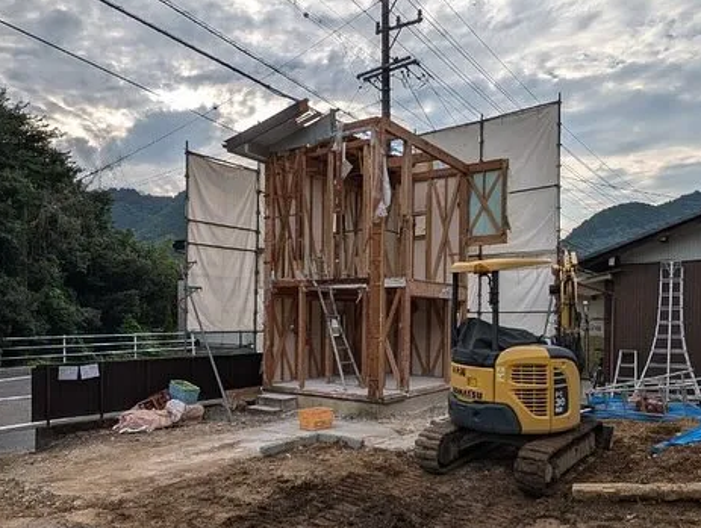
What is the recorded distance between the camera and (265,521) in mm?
5221

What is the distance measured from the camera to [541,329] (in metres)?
14.1

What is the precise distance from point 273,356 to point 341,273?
245 centimetres

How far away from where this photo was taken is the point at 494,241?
46.1 feet

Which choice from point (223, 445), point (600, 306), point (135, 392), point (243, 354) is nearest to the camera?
point (223, 445)

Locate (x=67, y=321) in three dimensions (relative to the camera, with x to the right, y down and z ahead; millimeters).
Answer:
(-11788, 2579, 23521)

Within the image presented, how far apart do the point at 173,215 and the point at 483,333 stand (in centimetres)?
6314

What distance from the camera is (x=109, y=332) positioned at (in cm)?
2733

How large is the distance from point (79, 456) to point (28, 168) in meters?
21.7

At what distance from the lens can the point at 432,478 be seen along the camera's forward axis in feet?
21.4

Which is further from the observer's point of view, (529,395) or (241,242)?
(241,242)

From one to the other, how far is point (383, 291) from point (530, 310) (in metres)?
4.74

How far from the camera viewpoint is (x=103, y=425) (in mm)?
9896

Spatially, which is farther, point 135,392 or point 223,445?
point 135,392

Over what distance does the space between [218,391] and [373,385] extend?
11.1 feet

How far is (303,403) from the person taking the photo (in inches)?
465

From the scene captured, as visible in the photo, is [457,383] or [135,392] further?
[135,392]

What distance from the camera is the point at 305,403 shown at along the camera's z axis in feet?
38.7

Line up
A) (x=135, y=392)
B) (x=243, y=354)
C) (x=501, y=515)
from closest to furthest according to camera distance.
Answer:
(x=501, y=515)
(x=135, y=392)
(x=243, y=354)

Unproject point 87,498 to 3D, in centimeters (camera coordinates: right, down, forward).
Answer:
(-289, 261, 596)

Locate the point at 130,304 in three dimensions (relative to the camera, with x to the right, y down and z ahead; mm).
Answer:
(-11056, 2285, 28525)

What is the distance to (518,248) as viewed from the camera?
13868 millimetres

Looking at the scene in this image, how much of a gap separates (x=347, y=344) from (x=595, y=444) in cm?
692
